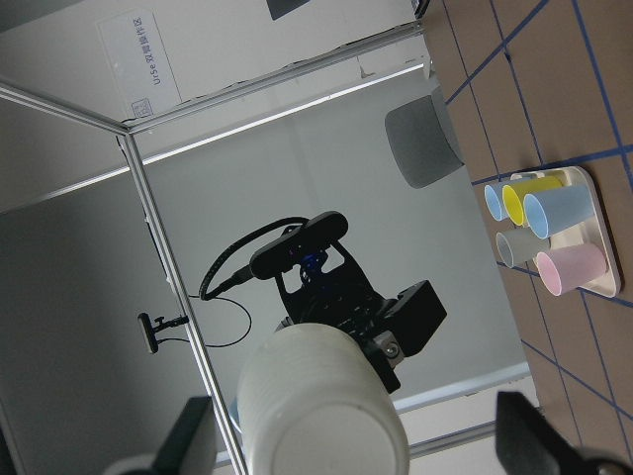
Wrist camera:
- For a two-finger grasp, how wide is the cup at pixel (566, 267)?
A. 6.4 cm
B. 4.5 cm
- A
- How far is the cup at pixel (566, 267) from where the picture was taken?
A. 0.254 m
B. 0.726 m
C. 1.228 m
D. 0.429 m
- B
